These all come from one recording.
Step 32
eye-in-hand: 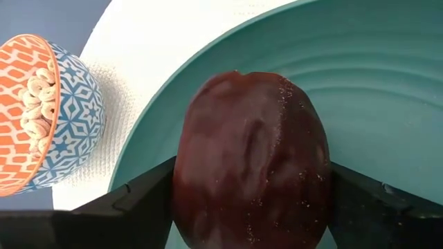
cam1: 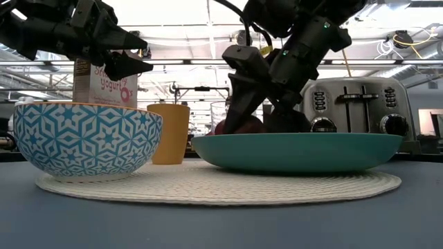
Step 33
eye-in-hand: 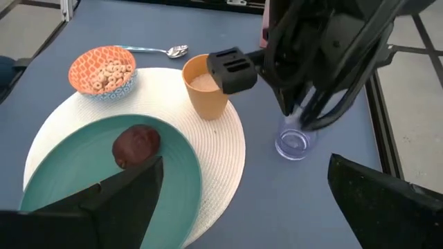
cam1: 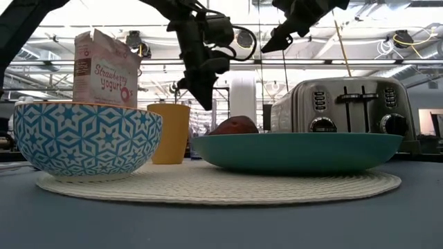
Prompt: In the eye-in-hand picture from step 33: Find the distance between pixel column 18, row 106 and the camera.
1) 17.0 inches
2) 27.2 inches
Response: 1) 17.0 inches

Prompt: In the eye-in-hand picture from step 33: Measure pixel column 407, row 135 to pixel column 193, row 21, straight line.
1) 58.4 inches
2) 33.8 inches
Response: 1) 58.4 inches

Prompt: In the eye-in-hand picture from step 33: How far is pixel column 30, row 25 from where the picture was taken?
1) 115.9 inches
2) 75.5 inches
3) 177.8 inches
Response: 2) 75.5 inches

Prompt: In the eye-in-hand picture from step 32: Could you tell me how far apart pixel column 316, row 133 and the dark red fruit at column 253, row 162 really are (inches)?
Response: 1.0 inches.

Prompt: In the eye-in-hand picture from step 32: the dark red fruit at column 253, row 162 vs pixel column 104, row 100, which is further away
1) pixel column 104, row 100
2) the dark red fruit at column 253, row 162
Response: 1) pixel column 104, row 100

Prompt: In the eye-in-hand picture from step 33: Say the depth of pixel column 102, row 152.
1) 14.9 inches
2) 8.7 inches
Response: 1) 14.9 inches

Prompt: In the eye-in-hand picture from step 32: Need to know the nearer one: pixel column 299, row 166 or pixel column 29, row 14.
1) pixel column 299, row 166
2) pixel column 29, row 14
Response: 1) pixel column 299, row 166

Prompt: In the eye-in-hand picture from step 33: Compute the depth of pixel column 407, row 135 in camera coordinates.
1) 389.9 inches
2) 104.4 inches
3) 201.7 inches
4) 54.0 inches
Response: 4) 54.0 inches

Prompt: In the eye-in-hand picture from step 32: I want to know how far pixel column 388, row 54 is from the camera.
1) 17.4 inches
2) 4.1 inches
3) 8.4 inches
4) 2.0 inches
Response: 2) 4.1 inches

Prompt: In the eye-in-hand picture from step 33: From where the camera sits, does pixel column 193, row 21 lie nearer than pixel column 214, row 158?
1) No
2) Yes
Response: 1) No

